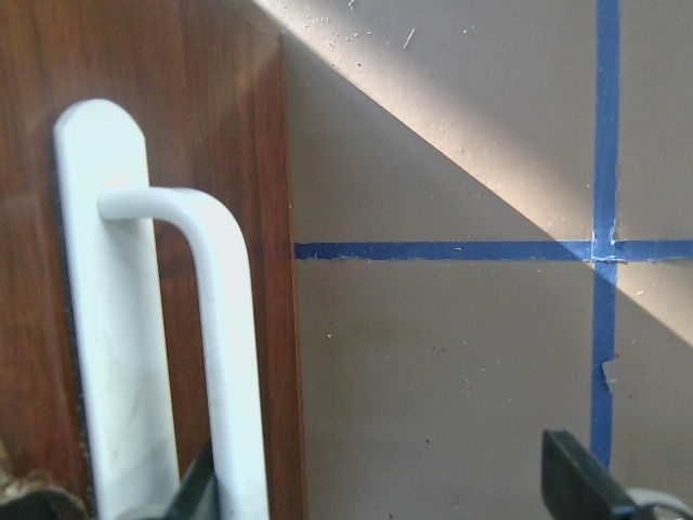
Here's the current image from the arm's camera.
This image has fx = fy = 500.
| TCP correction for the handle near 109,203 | Left: 6.9 centimeters; up: 7.6 centimeters |
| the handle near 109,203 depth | 12.0 centimeters |
